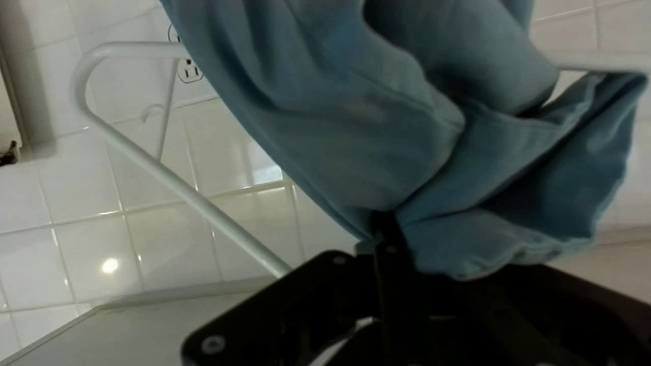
Tell me the distance from the camera to the point at 216,262. Answer in m. Just the number. -> 0.469
distance from camera to the point at 425,263 in m? Just the number. -> 0.114
What distance is the point at 450,265 from the camera at in m? Just the number. -> 0.107
Give me the range from the camera to the point at 222,322. Answer in m. Just the number. -> 0.092
